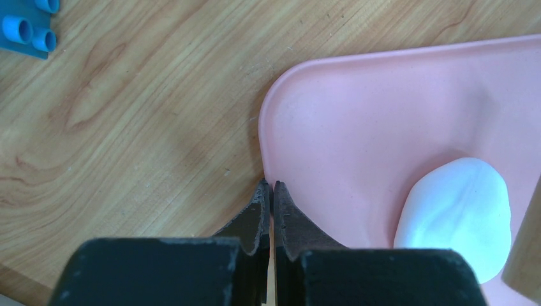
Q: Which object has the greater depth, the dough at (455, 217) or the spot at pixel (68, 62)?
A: The dough at (455, 217).
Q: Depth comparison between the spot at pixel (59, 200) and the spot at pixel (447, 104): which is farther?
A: The spot at pixel (447, 104).
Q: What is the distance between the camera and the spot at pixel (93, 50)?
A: 127 millimetres.
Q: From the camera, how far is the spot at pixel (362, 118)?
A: 159 millimetres.
